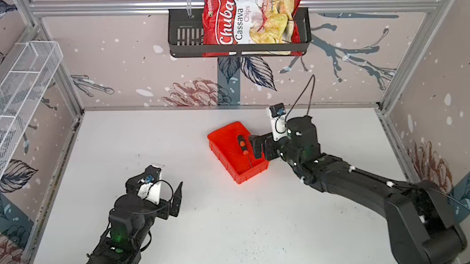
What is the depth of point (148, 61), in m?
1.124
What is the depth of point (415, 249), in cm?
48.1
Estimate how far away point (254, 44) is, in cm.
89.2
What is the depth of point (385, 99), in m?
1.234
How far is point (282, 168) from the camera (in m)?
1.068
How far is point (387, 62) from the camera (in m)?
1.132
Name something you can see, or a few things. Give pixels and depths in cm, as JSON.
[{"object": "red cassava chips bag", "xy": [230, 17], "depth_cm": 89.1}]
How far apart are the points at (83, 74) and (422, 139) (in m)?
1.185
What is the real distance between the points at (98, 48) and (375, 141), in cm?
100.8
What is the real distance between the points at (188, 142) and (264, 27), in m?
0.455
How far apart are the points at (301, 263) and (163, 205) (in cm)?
41.2
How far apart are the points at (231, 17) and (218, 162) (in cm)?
45.8
